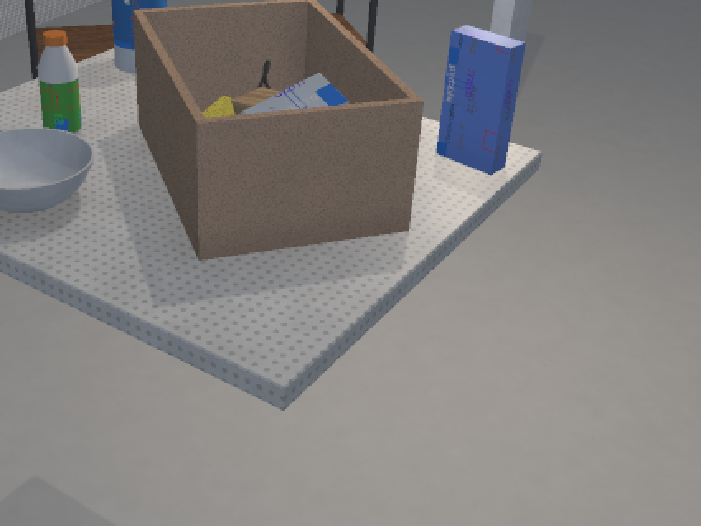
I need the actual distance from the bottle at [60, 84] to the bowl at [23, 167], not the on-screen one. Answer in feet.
0.4 ft
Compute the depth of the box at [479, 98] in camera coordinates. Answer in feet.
4.2 ft
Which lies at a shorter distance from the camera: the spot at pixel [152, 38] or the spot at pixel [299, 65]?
the spot at pixel [152, 38]
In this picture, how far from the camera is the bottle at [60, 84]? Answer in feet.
4.2 ft
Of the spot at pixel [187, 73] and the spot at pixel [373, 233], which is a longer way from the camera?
the spot at pixel [187, 73]
